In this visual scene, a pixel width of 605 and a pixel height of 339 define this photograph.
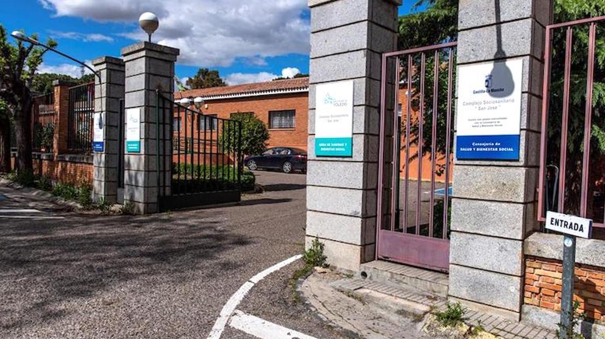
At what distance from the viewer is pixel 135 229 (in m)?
8.01

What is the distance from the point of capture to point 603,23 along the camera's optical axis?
6.13m

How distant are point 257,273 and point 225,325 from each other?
1515 mm

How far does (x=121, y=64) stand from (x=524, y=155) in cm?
933

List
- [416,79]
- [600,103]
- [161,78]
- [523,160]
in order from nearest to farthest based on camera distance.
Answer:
[523,160], [600,103], [416,79], [161,78]

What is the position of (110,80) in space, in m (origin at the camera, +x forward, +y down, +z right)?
(10.51, -2.06, -4.43)

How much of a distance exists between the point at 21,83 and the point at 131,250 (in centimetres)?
1173

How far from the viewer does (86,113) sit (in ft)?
40.1

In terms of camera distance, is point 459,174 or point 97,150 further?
point 97,150

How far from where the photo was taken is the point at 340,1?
5.44 m

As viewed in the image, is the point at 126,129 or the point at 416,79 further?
the point at 126,129

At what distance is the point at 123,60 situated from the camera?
10.2 metres

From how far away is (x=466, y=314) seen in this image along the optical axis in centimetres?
404

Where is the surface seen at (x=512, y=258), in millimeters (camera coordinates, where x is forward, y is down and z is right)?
(3888, 749, 1774)

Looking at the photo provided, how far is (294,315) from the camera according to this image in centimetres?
424

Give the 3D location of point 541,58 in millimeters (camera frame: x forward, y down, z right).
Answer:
(4033, -971, 2093)

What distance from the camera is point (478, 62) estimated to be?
4.15 meters

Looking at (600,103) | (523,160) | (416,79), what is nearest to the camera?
(523,160)

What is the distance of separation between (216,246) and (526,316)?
14.0 ft

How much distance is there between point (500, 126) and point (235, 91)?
2662 centimetres

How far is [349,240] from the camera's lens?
5.34 metres

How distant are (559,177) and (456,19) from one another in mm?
4799
